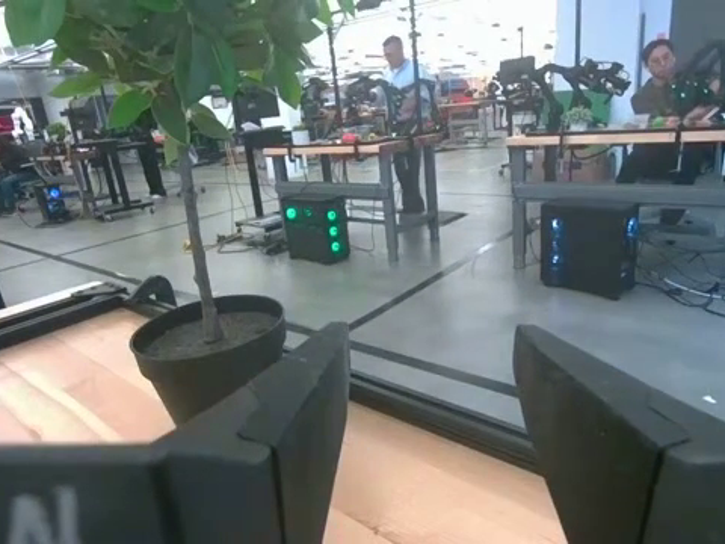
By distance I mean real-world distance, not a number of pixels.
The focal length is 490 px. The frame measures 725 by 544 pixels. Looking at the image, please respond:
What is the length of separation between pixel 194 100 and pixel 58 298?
577 millimetres

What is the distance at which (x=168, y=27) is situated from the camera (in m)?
0.306

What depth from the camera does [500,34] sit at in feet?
13.738

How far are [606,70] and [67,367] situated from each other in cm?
252.7

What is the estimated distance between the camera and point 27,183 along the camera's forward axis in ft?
15.563

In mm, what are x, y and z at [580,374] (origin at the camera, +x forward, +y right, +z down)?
(76, 35, 16)

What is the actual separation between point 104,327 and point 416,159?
2.586 metres

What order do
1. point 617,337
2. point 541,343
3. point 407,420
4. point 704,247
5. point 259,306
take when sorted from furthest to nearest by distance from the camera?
1. point 704,247
2. point 617,337
3. point 259,306
4. point 407,420
5. point 541,343

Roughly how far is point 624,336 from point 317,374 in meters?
2.320

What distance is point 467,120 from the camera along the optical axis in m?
4.889

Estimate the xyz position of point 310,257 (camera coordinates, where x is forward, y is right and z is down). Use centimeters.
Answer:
(328.1, -33.7, -9.5)

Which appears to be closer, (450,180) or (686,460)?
(686,460)

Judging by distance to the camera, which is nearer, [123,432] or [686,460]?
[686,460]

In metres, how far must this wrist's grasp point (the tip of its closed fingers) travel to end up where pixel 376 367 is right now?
1.916

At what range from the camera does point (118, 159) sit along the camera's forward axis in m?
4.597

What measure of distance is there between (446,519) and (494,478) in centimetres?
5.0

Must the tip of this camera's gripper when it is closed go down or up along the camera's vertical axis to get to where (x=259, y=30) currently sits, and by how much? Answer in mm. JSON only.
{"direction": "up", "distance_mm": 181}

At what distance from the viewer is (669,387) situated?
1706 millimetres

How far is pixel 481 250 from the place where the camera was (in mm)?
3244

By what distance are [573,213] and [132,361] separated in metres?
2.274

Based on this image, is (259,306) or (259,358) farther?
(259,306)

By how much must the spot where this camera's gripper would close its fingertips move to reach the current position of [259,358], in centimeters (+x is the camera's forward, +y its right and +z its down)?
(24.7, -9.0, 4.3)

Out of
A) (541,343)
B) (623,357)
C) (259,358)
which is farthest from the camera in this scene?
(623,357)

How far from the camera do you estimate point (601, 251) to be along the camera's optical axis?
2.348 metres

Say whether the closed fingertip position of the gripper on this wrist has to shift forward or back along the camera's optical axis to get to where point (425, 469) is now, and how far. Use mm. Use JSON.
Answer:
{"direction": "forward", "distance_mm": 246}

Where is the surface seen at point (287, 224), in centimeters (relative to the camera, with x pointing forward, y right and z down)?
(330.1, -48.9, -31.6)

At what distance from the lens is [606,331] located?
2.133m
